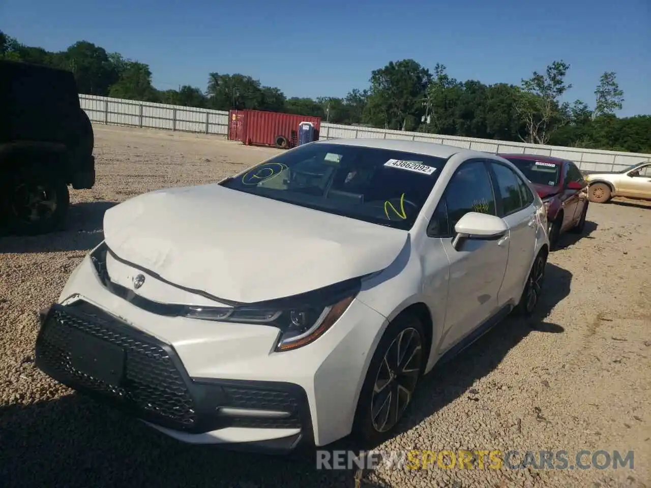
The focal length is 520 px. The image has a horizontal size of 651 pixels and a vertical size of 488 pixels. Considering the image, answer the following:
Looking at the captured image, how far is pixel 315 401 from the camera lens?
2.27 meters

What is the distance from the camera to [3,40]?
202 feet

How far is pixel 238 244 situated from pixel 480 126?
70234mm

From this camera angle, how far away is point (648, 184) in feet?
54.3

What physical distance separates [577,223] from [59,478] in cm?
1014

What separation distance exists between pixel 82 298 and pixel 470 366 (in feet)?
9.28

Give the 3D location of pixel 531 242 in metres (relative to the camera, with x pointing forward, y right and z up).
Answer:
(4.77, 1.89, 0.02)

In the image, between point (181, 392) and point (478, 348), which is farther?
point (478, 348)

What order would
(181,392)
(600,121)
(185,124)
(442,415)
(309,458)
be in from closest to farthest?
(181,392) < (309,458) < (442,415) < (185,124) < (600,121)

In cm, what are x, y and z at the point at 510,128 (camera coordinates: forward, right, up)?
(6588, 2344, 1460)

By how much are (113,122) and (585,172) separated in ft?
106

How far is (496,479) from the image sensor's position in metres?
2.75

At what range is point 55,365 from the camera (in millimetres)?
2545

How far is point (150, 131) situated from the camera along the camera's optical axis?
1372 inches

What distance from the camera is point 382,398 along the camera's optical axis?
2.73 meters

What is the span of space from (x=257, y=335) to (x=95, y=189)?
8390 millimetres

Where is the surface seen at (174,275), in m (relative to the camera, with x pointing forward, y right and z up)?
(2.36, -0.69, -0.14)

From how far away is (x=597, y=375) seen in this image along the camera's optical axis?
4129 millimetres

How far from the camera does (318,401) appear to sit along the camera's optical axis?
228 centimetres

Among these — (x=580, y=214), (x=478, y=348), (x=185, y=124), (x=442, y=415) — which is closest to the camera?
(x=442, y=415)

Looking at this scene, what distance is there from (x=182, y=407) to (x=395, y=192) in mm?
1887

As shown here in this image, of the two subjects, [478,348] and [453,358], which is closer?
[453,358]

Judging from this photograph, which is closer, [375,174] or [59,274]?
[375,174]
